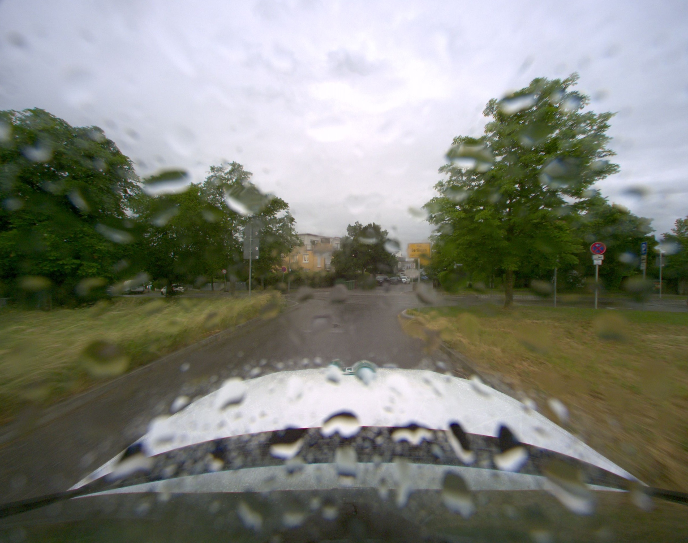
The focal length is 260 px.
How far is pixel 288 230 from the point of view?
1892 centimetres

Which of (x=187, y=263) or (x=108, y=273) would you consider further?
(x=187, y=263)

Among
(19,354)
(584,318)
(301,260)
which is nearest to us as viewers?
(19,354)

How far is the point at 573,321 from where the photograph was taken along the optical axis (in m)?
8.01

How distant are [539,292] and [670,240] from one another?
41.6ft

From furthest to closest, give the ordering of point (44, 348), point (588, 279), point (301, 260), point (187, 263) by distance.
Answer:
point (301, 260) > point (588, 279) > point (187, 263) > point (44, 348)

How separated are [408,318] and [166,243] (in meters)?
20.4

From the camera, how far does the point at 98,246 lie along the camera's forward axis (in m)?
13.5

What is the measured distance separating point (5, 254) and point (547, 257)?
76.2 feet

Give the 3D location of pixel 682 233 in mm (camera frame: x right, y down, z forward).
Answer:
(30767, -3314, 23776)

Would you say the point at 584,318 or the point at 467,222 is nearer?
the point at 584,318

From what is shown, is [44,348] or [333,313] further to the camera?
[333,313]

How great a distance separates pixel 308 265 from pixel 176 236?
873 inches

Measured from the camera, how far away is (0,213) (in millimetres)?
11919

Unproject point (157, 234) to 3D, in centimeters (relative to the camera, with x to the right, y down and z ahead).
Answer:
(-1527, -277, 2052)

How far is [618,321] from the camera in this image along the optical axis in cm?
776

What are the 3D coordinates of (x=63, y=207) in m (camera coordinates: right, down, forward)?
(-14.91, -3.19, 13.44)

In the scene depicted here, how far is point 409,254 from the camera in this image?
11014 mm

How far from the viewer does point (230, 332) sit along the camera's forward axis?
6735mm

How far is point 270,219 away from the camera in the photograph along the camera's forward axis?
21.5 meters

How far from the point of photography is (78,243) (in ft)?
43.3

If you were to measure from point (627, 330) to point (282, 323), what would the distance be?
30.9 ft

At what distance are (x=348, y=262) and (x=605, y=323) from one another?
26355 millimetres
